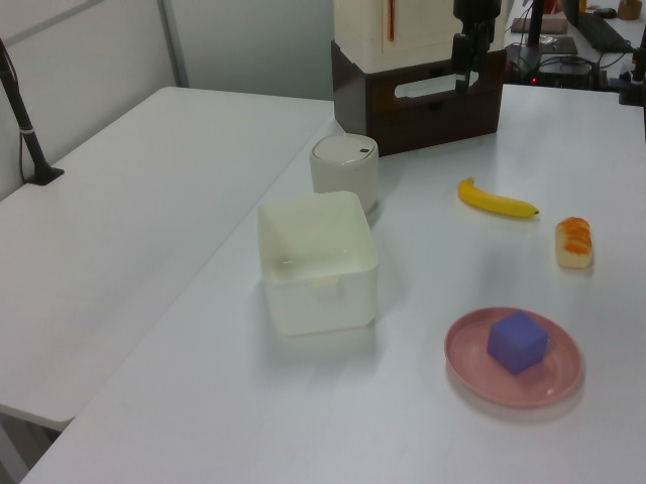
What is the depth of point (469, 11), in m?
0.97
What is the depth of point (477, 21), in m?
0.98
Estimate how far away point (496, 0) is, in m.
0.96
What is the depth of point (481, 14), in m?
0.97
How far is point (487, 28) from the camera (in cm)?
101.9
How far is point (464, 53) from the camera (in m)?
0.98
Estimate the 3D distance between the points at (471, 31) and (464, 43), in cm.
3.2
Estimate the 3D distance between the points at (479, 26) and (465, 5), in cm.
5.2
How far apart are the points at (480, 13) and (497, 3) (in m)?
0.03
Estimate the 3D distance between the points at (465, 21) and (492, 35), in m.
0.12
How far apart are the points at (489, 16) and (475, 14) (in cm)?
2.2
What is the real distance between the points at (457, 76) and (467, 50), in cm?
5.4
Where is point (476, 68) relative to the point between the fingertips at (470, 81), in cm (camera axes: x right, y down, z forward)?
1.7, -3.1, 2.7
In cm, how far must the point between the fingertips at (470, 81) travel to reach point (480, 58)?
4.9
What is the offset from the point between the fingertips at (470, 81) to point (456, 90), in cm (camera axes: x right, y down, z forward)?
-3.3, 2.5, -3.7
